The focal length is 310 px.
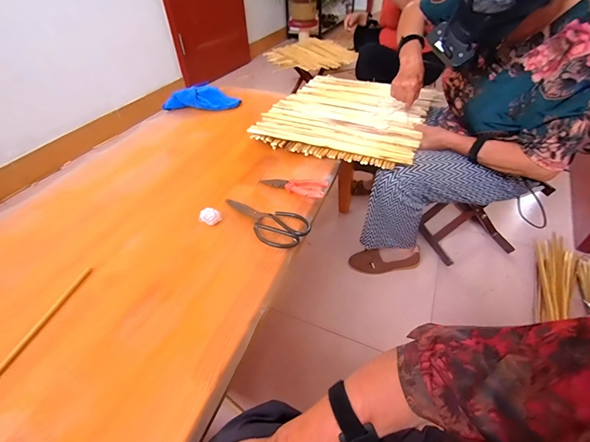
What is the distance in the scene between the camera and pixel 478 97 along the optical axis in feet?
2.340

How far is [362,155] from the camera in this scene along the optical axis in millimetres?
731

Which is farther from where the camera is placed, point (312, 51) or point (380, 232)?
point (312, 51)

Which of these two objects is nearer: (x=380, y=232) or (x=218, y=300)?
(x=218, y=300)

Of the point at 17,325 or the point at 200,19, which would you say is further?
the point at 200,19

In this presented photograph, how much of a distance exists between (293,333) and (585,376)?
2.468 ft

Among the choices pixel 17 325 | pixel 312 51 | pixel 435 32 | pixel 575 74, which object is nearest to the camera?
pixel 17 325

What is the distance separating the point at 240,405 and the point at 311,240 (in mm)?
578

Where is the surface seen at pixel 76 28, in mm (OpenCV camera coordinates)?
(-1028, -904, 1437)

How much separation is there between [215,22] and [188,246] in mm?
2010

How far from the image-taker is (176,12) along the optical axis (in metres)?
1.761

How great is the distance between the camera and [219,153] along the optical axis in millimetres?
766

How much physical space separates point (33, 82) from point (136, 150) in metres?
1.077

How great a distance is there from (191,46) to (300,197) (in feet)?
5.816

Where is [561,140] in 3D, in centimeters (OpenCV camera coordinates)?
(52.1, -15.8, 59.8)

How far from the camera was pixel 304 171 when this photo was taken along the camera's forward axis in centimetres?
70.8

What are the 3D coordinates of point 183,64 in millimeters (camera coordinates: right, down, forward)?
(-693, -974, 1900)

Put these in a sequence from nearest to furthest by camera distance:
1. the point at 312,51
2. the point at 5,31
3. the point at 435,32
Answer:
the point at 435,32 < the point at 5,31 < the point at 312,51

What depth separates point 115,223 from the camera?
0.616 m

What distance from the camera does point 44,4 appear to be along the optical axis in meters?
1.338

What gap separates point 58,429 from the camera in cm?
34.1

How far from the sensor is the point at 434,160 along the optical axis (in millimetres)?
751

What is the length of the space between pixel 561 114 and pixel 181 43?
1.946 m
